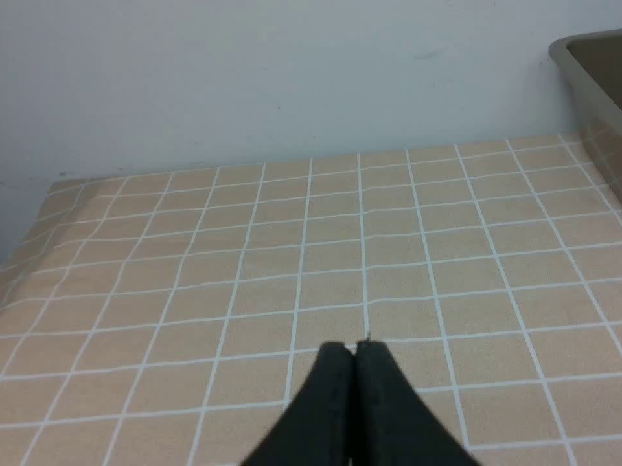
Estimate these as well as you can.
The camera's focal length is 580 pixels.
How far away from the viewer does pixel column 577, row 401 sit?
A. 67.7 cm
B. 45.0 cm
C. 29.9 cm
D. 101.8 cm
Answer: C.
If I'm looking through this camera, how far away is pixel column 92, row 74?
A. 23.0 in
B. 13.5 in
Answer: A.
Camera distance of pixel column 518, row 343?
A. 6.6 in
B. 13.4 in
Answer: B.
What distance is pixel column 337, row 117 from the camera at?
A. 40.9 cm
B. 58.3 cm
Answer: B.
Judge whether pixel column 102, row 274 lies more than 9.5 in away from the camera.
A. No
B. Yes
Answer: B.
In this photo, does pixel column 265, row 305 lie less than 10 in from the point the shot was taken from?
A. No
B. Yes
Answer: A.
